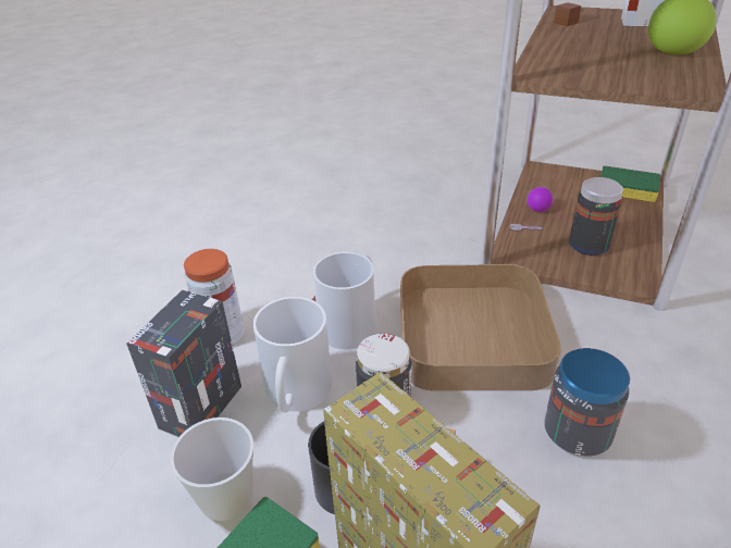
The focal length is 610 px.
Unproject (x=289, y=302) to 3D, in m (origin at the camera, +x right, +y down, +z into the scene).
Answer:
(-0.094, 0.036, 0.754)

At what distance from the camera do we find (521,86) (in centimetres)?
77.2

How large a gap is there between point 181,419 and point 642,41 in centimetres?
80.2

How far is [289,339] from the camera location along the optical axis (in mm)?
792

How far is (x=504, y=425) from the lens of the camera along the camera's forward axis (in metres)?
0.730

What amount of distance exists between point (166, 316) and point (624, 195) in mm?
820

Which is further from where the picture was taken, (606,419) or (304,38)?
(304,38)

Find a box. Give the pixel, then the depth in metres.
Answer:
[186,362], 0.660 metres

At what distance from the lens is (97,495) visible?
2.196 ft

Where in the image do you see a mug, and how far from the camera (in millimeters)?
(294, 359), 699 millimeters

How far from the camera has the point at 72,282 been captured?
0.974 m

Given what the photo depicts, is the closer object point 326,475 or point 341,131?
point 326,475

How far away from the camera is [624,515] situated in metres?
0.637

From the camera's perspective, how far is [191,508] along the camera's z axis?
0.654 meters

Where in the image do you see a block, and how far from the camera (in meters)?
(567, 14), 0.934 meters

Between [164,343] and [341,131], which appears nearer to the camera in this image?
[164,343]

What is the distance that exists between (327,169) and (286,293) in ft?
1.306

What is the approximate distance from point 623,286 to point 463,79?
35.05 inches

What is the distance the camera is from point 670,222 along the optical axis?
105.6 cm

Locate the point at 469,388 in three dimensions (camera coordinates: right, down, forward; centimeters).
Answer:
(13.0, 14.4, 77.1)
